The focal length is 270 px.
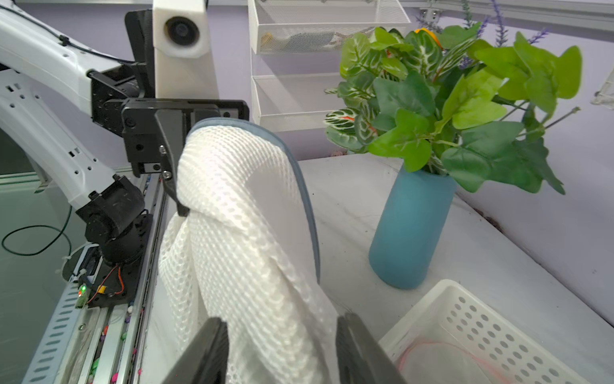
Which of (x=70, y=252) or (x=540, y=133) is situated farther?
(x=70, y=252)

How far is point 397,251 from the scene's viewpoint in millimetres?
458

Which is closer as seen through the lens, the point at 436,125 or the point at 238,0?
the point at 436,125

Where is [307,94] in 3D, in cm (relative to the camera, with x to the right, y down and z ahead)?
(-0.1, -24.5, 71.2)

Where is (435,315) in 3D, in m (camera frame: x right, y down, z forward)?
(0.189, 0.170, 0.433)

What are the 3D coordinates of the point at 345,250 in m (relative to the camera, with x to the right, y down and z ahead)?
(0.075, 0.108, 0.557)

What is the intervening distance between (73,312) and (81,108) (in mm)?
319

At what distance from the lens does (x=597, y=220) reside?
0.48 meters

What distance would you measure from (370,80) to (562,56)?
159 millimetres

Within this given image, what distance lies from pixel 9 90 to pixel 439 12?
879mm

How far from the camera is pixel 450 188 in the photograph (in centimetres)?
39.2

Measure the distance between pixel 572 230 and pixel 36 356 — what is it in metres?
0.86

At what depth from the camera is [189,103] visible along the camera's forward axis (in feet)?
0.68

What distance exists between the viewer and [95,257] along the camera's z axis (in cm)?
48.6

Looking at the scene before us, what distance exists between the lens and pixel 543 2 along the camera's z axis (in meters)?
0.49

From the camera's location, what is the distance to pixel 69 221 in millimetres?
546

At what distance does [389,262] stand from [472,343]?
5.71 inches

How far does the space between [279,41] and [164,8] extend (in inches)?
16.29

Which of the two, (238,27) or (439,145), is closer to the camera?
(439,145)

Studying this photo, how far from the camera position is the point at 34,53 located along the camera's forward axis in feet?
0.89

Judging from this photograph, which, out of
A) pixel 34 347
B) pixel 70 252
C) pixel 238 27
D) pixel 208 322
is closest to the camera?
pixel 208 322

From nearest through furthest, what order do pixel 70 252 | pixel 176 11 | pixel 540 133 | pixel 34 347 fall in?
pixel 176 11 → pixel 540 133 → pixel 34 347 → pixel 70 252

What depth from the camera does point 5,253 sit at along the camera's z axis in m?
0.47
